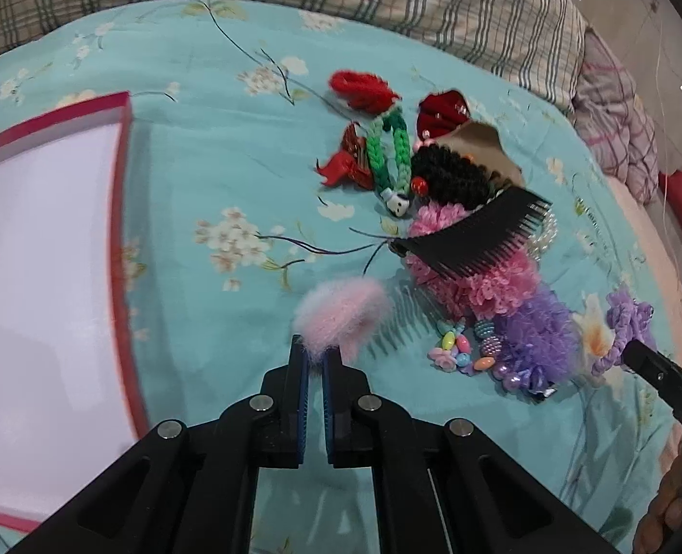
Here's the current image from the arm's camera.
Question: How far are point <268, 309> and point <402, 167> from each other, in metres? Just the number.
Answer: 0.138

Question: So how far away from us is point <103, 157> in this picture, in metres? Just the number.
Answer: 0.156

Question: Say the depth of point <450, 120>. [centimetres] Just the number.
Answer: 25.7

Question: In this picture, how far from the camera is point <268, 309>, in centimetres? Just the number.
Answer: 16.0

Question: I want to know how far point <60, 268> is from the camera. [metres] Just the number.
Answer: 0.118

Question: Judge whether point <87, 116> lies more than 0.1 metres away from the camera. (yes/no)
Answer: Yes.

